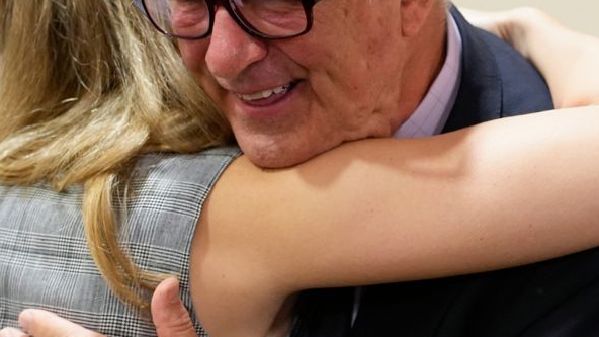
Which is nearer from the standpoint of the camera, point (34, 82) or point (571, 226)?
point (571, 226)

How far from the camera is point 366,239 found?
3.57ft

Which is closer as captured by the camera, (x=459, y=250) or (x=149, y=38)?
(x=459, y=250)

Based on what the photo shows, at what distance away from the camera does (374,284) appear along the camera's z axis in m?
1.19

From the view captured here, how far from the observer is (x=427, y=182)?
1100 millimetres

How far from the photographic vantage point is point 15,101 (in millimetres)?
1349

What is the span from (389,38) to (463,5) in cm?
220

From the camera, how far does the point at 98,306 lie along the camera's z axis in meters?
1.17

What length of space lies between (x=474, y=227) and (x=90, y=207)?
384mm

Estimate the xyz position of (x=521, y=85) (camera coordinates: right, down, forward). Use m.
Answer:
(0.25, -0.10, 1.30)

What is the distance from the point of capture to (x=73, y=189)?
3.96ft

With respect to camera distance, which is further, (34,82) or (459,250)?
(34,82)

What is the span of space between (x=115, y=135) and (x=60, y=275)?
0.53ft

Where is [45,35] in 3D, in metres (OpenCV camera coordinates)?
(-0.30, -0.16, 1.32)

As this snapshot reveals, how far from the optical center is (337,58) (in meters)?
1.15

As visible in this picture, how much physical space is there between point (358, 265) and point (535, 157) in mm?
198

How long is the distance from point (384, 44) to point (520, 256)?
269 millimetres

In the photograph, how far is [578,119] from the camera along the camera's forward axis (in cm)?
112

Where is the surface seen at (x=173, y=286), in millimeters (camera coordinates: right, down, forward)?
(-124, 116, 1103)

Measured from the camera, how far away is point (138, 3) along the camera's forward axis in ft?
4.00

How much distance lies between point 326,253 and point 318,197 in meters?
0.06
